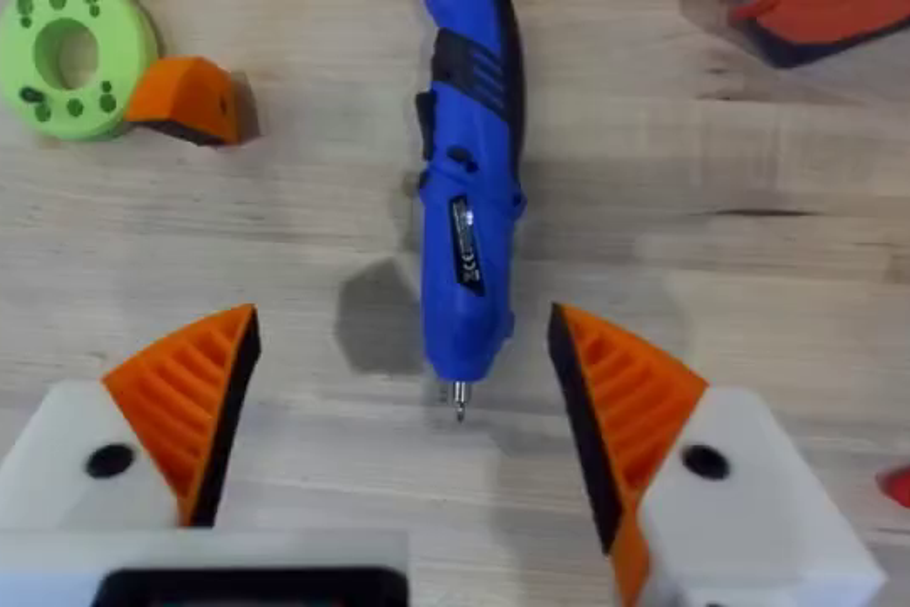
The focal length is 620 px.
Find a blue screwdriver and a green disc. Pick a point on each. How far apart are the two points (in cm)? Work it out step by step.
Blue screwdriver: at (469, 108), depth ≈ 30.3 cm
Green disc: at (76, 115), depth ≈ 34.1 cm
Difference in the image plane ≈ 21.3 cm
Depth difference = 34.1 − 30.3 = 3.8 cm
Distance = √(difference in the image plane² + depth difference²) = √(21.3² + 3.8²) = 21.6 cm
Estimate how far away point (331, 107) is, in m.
0.346
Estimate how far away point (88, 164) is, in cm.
36.1
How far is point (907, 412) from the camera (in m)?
0.341
